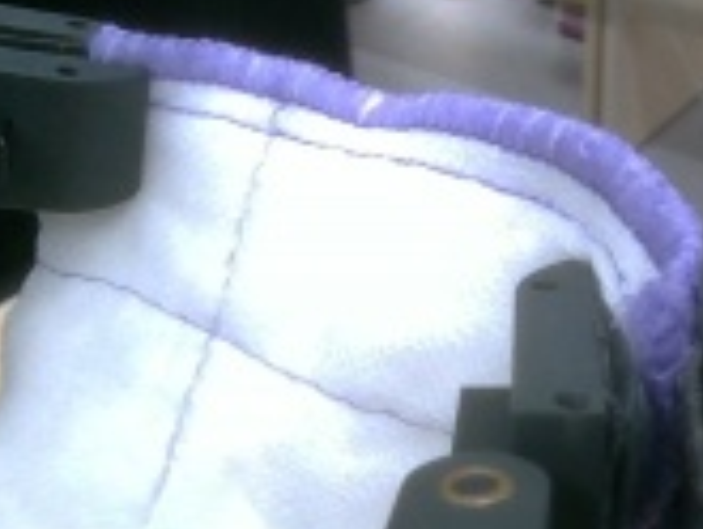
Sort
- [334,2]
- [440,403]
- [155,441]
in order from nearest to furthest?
[440,403] < [155,441] < [334,2]

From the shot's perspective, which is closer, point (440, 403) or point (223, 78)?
point (440, 403)

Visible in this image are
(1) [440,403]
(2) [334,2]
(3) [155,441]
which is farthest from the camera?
(2) [334,2]

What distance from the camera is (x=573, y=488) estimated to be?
0.240 feet

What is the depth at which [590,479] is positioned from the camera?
7.3 centimetres

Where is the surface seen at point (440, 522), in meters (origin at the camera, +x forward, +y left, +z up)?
(0.065, -0.006, -0.018)

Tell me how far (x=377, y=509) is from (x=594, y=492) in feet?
0.133

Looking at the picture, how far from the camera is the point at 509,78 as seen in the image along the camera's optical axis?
7.000 ft

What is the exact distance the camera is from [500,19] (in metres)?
2.419

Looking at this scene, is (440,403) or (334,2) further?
(334,2)

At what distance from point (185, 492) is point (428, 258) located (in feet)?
0.139

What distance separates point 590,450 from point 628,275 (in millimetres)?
39

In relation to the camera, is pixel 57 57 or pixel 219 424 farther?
pixel 57 57

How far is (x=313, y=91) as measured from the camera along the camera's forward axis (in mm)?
135

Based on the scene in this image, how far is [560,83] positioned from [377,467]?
209.0cm

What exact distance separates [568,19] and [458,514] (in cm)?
247.5

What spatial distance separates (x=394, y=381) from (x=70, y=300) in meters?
0.056

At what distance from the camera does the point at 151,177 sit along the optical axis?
5.61 inches

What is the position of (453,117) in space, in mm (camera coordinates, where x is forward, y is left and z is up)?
(123, -14, 19)

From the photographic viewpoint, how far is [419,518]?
2.61 inches

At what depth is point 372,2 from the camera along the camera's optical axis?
2575 mm

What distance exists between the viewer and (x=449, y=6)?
2515 mm

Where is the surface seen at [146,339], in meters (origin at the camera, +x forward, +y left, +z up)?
(0.137, 0.027, -0.010)
